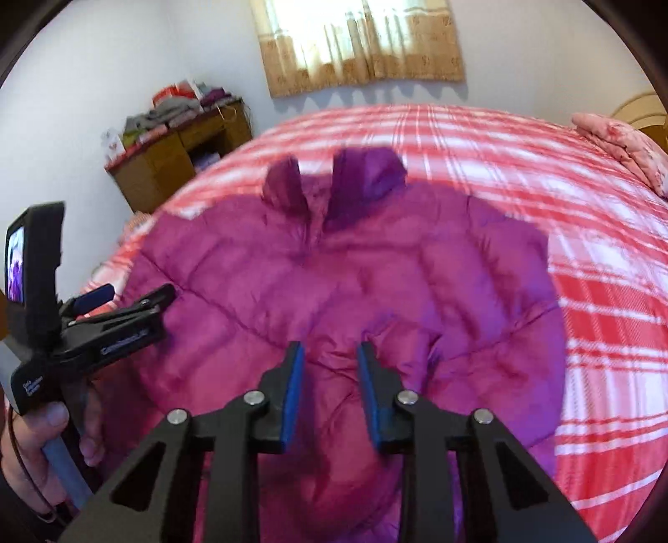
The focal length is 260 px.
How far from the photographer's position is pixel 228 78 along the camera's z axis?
1.616 metres

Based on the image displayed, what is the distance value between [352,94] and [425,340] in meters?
2.066

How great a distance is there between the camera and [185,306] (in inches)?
7.35

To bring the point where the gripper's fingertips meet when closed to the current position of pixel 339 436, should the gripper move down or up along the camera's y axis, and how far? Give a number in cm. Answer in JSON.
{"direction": "down", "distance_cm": 3.6}

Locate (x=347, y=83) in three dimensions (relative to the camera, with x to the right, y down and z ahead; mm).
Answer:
(170, -1478, 1452)

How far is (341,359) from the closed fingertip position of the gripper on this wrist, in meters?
0.013

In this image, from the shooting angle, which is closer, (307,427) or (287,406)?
(287,406)

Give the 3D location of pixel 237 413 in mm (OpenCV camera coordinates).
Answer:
(-27, 40, 69)

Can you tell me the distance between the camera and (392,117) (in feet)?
2.187

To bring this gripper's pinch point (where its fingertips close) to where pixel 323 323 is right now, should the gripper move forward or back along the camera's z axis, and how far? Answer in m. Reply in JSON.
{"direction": "forward", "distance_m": 0.028}

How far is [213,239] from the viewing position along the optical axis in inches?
9.69

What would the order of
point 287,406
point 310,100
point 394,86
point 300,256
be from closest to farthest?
point 287,406 < point 300,256 < point 394,86 < point 310,100

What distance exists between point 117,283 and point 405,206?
42.4 centimetres

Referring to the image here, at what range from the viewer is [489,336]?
0.412ft

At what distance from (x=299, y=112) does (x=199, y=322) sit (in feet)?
7.175

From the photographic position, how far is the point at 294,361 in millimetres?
103

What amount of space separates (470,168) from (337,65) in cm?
174.6

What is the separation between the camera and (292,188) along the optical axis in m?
0.267

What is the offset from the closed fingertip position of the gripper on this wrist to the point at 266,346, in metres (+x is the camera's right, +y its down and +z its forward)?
(-0.038, 0.003, 0.028)

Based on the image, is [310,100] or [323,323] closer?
[323,323]

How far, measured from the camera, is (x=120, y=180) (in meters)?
1.301

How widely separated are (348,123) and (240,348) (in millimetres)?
772

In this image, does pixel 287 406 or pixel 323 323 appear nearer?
pixel 287 406

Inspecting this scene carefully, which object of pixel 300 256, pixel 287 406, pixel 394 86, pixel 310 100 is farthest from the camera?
pixel 310 100

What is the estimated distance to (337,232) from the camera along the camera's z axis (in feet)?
0.772

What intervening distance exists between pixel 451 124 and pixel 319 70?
1.498 m

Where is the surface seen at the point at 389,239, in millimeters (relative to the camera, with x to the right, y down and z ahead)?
(54, -36, 204)
